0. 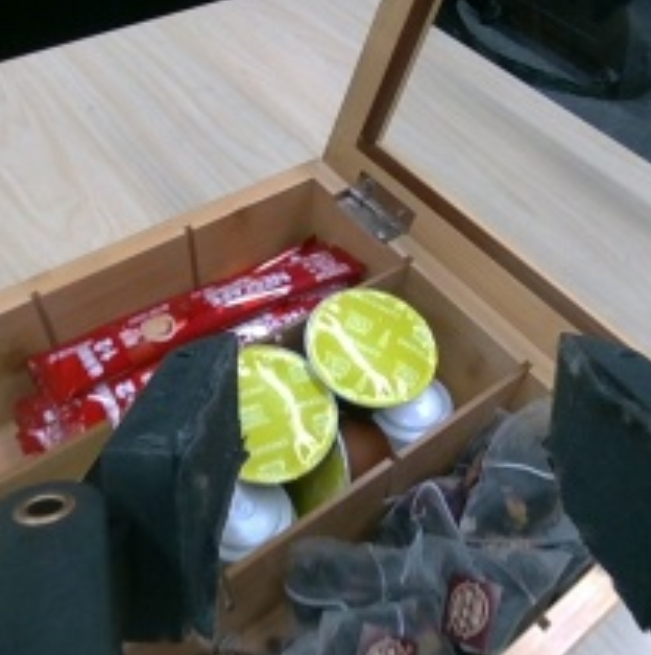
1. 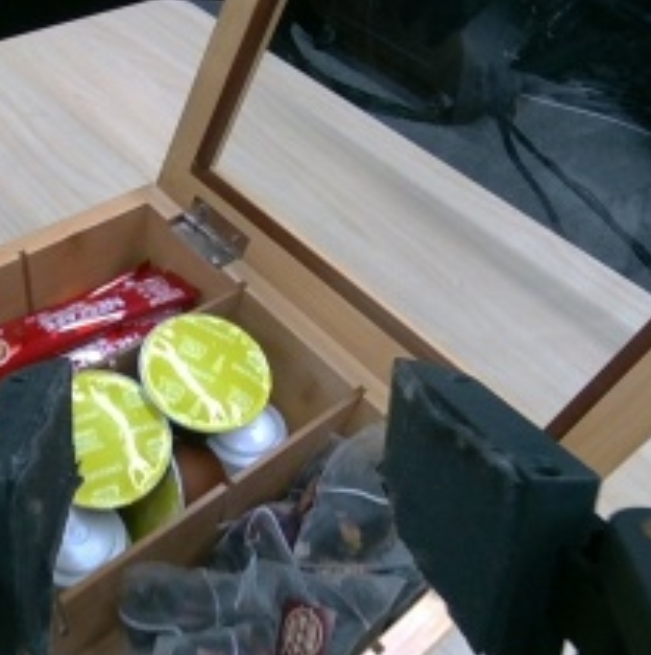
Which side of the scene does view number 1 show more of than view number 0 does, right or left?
right
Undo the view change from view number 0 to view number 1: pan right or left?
left
